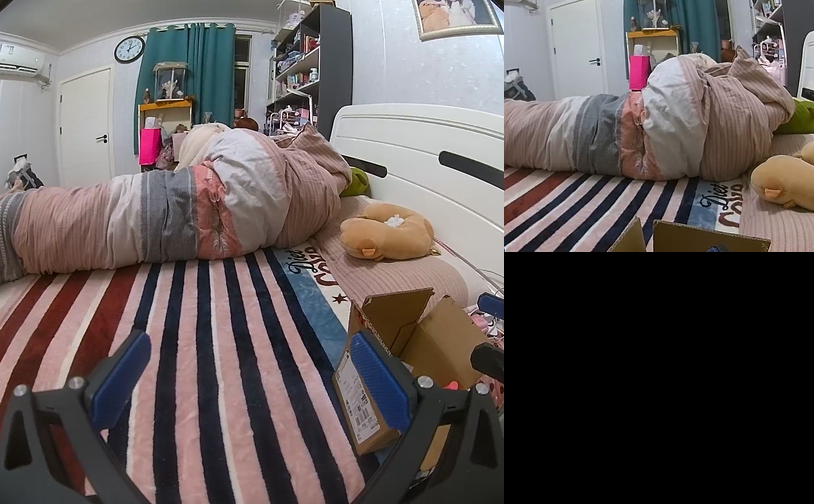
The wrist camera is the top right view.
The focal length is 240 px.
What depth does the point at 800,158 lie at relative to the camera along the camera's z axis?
1.929 feet

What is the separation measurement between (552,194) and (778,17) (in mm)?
1751

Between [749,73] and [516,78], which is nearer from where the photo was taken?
[749,73]

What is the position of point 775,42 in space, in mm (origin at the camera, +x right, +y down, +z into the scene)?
(1048, -768, 1851)

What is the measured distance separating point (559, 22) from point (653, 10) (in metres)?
1.528

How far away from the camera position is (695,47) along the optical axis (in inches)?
108.94

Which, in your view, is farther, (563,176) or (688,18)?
(688,18)

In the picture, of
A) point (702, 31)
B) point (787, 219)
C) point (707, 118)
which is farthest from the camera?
point (702, 31)

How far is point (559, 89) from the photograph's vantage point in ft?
11.435

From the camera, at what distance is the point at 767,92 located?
658 mm

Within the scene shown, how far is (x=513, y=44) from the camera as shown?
2668 millimetres

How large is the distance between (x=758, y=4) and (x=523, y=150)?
2.408 m

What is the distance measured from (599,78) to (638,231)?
327.6 centimetres

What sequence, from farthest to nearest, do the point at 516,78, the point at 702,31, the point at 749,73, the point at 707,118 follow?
the point at 702,31
the point at 516,78
the point at 749,73
the point at 707,118

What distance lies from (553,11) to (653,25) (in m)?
1.649

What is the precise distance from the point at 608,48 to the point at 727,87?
2.834 meters

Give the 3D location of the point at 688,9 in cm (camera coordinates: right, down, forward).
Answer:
(43.3, -143.6, 270.8)

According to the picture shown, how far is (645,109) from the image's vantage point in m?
0.669

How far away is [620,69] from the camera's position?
3219mm

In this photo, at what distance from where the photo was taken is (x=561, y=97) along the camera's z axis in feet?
11.519

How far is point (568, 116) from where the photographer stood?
729 mm

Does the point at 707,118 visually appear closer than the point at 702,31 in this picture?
Yes

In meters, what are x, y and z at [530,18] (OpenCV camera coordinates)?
(-1.732, -1.701, 2.935)
